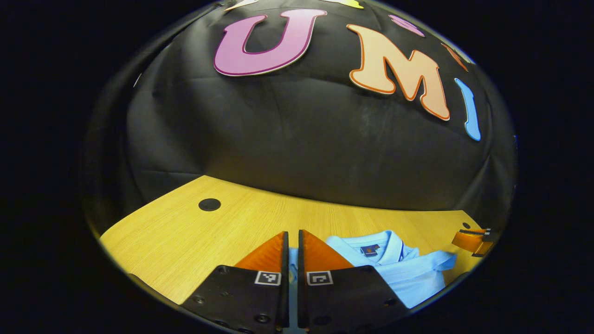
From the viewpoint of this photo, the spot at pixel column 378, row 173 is 0.300 m away.
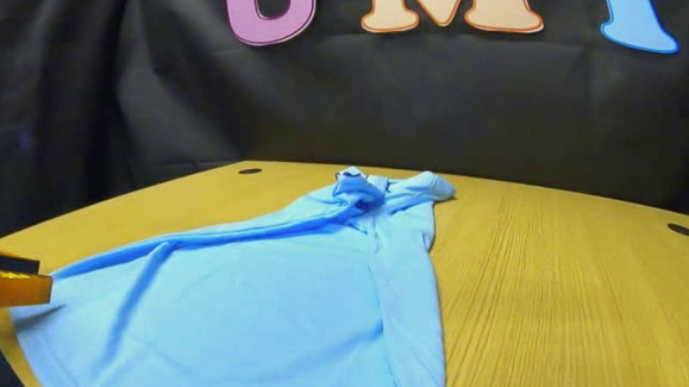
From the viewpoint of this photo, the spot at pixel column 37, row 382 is 0.155 m away.
